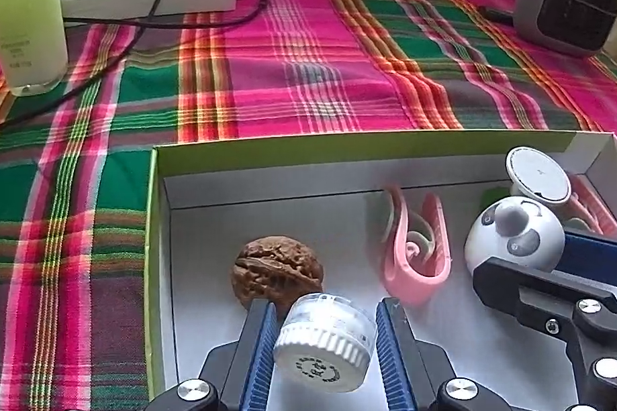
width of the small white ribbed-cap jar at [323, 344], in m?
0.026 m or so.
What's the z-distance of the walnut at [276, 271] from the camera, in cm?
The walnut at [276, 271] sits about 12.7 cm away.
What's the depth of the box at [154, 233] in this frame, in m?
Estimated at 0.124 m.
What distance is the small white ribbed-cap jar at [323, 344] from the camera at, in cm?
That's 10.1 cm.
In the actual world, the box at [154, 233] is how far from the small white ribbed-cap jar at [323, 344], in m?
That's roughly 0.064 m.
